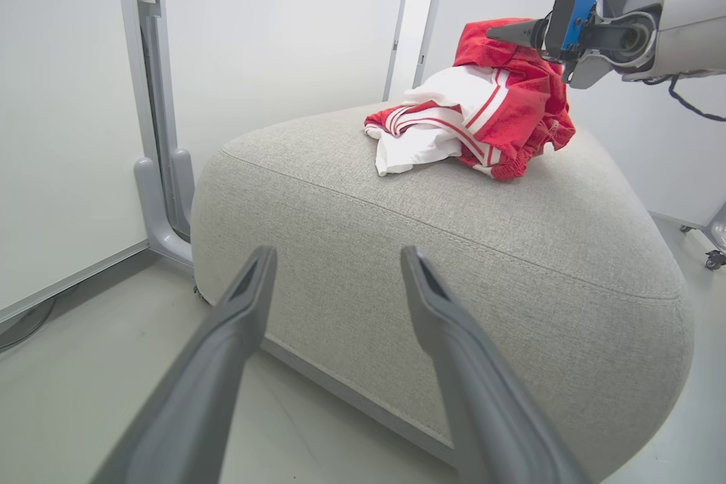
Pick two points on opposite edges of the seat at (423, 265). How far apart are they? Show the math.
Actual size ≈ 52.1 cm
Edge pixels: (191, 211), (692, 329)
Apparent size = √((692 - 191)² + (329 - 211)²) = 515 px
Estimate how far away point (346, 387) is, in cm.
41.0
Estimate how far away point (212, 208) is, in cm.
40.6
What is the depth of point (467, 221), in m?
0.29
